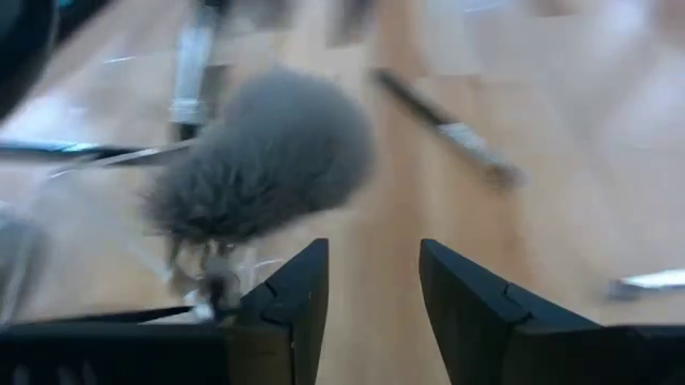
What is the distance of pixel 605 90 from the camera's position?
0.715 feet

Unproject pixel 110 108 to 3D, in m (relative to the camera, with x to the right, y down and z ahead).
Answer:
(-0.183, -0.068, 0.269)

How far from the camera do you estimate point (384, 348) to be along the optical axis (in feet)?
0.448

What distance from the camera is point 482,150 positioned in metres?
0.197

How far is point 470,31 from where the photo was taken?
28.2 cm

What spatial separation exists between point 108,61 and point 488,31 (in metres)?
0.341

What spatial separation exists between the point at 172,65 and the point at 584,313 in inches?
13.30

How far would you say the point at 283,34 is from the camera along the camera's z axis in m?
0.315

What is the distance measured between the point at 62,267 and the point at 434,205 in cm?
19.5

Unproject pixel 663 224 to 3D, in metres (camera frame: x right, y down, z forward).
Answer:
(0.145, 0.013, 0.156)

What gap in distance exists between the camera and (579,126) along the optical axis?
201 millimetres

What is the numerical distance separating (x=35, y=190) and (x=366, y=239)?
0.702ft

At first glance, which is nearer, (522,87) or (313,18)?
(522,87)

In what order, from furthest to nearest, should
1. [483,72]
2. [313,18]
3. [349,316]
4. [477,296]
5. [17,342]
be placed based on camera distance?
[313,18] > [483,72] > [349,316] > [477,296] > [17,342]

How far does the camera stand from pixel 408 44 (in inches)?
11.01

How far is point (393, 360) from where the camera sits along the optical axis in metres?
0.133

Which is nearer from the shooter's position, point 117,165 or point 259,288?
point 259,288

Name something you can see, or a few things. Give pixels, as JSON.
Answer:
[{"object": "fluffy grey-headed brush", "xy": [262, 155]}]
